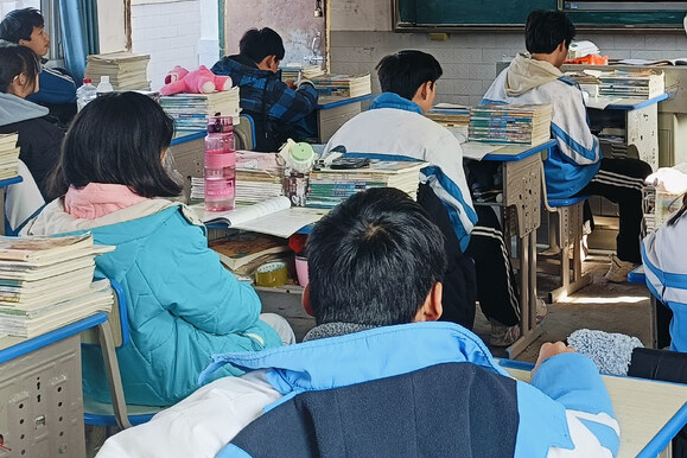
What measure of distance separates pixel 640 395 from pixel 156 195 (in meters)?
1.29

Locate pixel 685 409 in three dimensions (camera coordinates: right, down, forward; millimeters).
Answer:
(531, 282, 1990)

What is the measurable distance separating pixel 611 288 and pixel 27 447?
3.46 meters

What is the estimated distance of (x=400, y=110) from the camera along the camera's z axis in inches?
166

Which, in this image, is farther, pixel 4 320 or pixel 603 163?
pixel 603 163

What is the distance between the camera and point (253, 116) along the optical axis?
5.99 m

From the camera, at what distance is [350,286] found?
1659mm

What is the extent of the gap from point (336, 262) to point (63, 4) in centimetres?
607

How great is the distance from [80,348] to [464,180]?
1.79 metres

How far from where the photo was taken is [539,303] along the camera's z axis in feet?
16.6

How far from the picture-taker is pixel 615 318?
5134mm

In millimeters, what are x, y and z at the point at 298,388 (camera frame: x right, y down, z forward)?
(-50, 180, 1479)

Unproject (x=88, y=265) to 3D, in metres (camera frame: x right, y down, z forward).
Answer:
(-0.52, 0.07, 2.72)

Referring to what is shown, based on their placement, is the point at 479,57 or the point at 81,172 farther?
the point at 479,57

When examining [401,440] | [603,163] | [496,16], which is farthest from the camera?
[496,16]

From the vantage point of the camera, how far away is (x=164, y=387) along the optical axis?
2.89 metres

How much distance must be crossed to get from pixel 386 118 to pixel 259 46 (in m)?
1.85

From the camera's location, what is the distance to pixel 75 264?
2693mm

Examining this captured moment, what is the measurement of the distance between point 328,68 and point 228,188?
4.79 meters

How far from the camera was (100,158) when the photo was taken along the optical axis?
9.44 ft

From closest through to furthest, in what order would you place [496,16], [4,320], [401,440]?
[401,440] < [4,320] < [496,16]

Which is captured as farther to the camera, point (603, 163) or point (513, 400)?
point (603, 163)

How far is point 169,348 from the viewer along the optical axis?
283 cm
